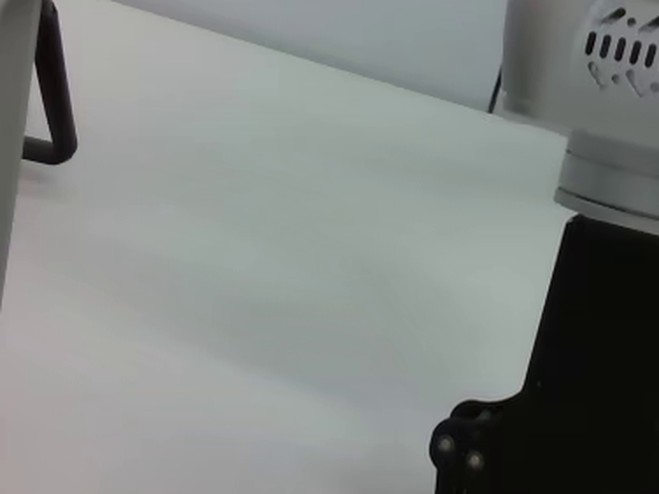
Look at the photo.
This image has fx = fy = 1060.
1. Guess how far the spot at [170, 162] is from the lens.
about 62.4cm
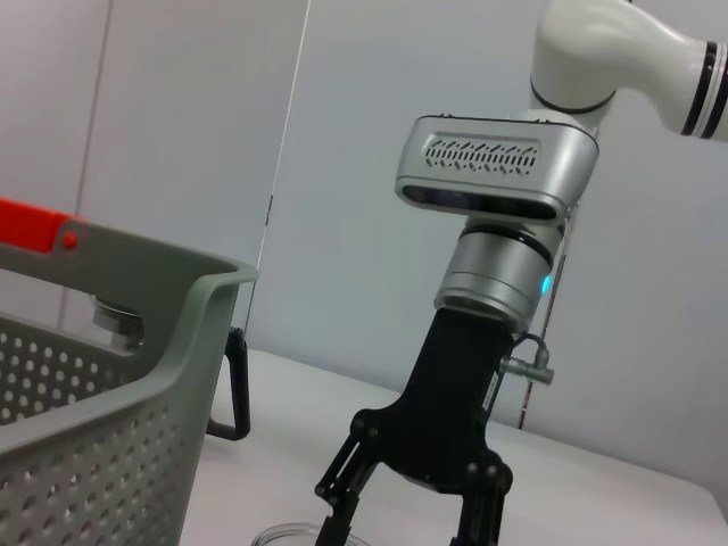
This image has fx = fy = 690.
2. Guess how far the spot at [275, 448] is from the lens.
about 60.9cm
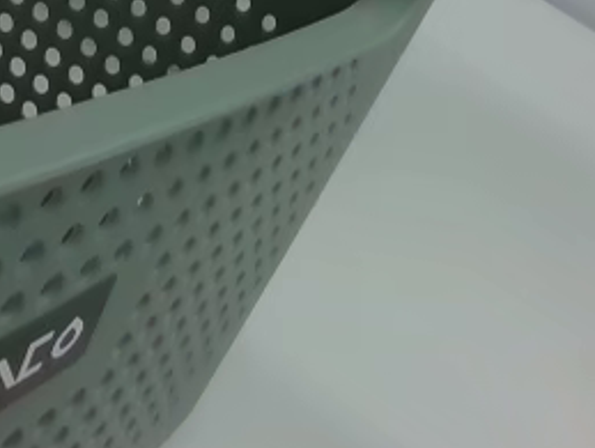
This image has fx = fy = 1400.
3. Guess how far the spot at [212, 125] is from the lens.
about 24.0cm
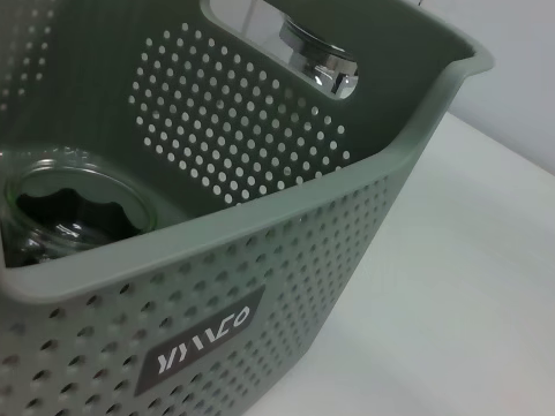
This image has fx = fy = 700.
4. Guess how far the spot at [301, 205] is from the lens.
about 21.4cm
